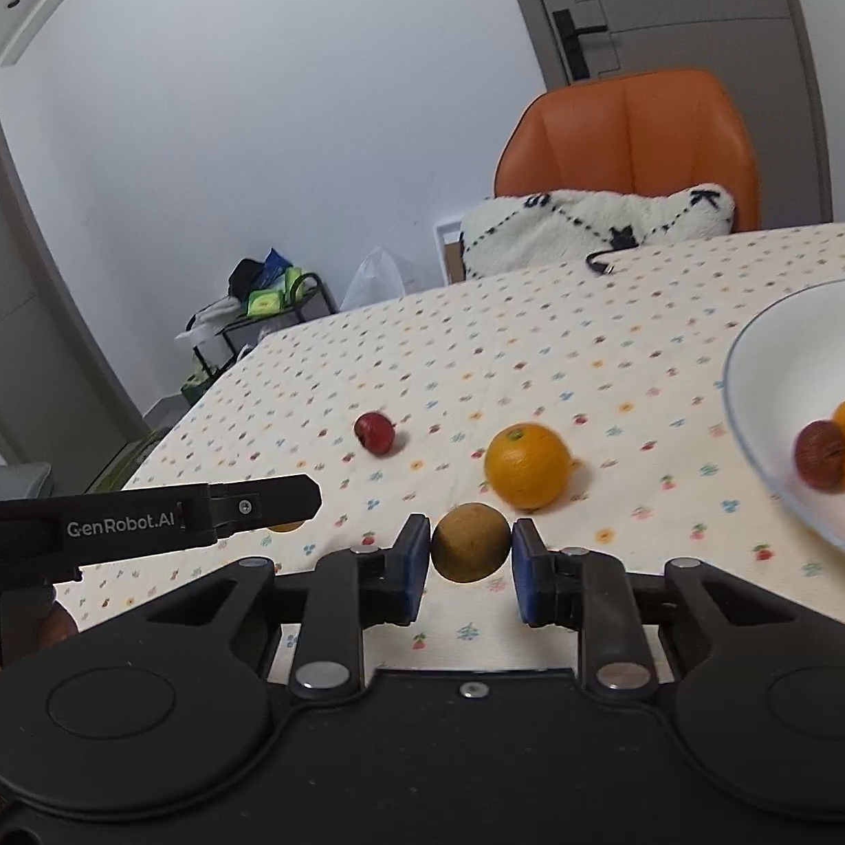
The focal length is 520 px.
(1) From what you can see, is the small orange fruit located at (527, 465) too wide to fit between fingers opened to 5 centimetres?
1) No 2) Yes
Solution: 1
(2) Someone wants to drag the small orange fruit located at (527, 465) to the white round plate located at (805, 356). Do they drag it right or left in the picture?
1) right 2) left
Solution: 1
(3) If the robot picked up the small round brown speckled fruit located at (821, 443), which horizontal direction would it need to carry it to reach the small orange fruit located at (527, 465)?
1) left 2) right
Solution: 1
